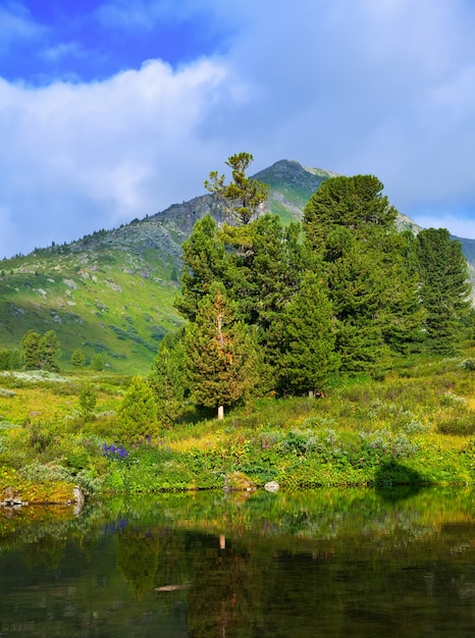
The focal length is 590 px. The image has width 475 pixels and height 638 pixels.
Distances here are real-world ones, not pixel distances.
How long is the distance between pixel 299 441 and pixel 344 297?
23.4 metres

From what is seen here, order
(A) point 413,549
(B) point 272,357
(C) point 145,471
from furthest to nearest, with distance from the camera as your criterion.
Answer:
(B) point 272,357 → (C) point 145,471 → (A) point 413,549

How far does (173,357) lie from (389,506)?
71.5 ft

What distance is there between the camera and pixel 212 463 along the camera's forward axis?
24812mm

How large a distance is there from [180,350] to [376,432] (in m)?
16.5

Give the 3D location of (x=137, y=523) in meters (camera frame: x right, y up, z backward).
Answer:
(-2.90, -5.90, -16.95)

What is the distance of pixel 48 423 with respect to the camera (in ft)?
102

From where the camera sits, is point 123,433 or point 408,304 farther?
point 408,304

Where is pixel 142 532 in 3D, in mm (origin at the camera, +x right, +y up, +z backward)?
(-2533, -5676, -15602)

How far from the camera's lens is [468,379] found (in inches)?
1505

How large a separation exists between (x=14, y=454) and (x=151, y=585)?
14.1 metres

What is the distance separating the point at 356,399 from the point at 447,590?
2565 centimetres

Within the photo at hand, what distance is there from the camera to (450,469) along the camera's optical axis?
77.1 feet

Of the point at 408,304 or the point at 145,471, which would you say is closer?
the point at 145,471

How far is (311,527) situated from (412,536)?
273cm

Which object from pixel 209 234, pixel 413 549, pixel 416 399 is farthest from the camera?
pixel 209 234

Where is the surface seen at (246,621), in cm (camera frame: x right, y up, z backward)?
(13, -437, -849)

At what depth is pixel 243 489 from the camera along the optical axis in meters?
23.1

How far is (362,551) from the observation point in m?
12.6

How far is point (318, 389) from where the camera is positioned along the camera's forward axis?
130ft

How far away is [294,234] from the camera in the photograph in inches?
1853

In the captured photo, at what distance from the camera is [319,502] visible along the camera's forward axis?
19.5 meters

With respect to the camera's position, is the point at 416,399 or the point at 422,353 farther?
the point at 422,353
